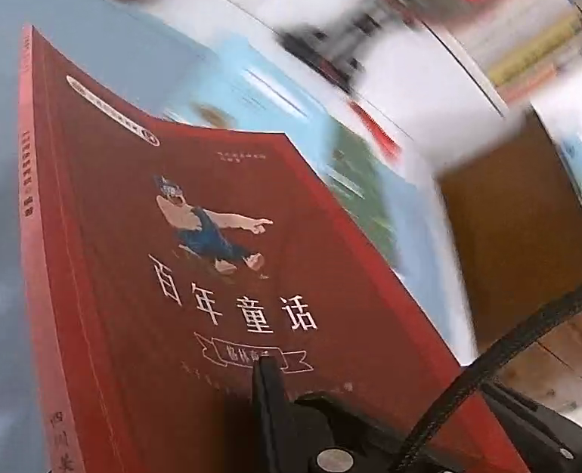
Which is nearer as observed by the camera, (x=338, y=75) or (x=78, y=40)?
(x=78, y=40)

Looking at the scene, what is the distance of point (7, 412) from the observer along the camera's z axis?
19.2 centimetres

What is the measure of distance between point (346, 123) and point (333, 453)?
609mm

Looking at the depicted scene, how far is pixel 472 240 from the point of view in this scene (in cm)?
81.1

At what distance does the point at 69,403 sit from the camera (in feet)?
0.222

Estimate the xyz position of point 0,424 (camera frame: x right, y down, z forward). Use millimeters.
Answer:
(-142, 95, 186)

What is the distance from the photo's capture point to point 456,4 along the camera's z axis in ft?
1.867

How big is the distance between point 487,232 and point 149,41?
0.647 m

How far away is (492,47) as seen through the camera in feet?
2.353

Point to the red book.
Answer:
(194, 322)

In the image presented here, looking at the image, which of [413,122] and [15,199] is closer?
[15,199]

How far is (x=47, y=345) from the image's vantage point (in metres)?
0.075

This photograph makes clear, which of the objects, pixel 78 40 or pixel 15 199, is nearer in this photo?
pixel 15 199

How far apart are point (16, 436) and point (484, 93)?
82.3cm

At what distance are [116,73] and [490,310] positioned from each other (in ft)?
2.176

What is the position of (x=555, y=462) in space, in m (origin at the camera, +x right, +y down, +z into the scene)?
(0.121, 0.095, 0.163)

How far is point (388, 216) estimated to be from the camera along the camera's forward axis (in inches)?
23.52

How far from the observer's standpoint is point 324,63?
0.664 m
